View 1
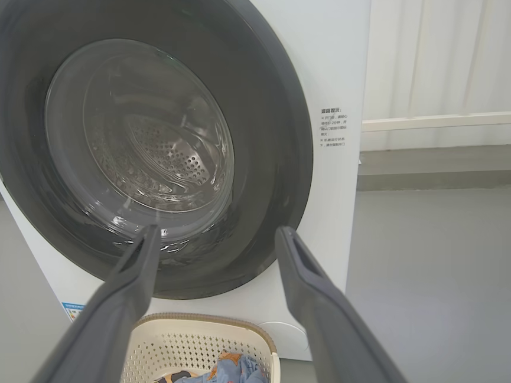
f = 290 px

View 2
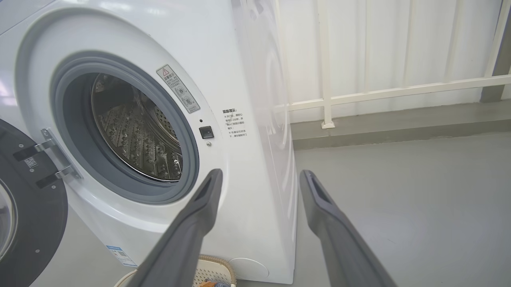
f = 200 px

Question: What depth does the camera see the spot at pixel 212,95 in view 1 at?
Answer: 12.9 in

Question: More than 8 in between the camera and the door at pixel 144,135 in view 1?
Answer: yes

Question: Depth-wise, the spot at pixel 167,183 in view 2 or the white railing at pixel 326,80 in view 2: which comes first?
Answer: the spot at pixel 167,183 in view 2

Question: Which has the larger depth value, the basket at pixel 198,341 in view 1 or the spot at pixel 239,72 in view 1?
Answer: the basket at pixel 198,341 in view 1

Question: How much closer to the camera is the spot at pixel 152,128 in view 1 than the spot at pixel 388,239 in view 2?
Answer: 5.3 in

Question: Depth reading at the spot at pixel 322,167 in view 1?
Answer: 14.8 in

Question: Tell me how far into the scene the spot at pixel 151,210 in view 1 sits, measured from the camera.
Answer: 18.6 in

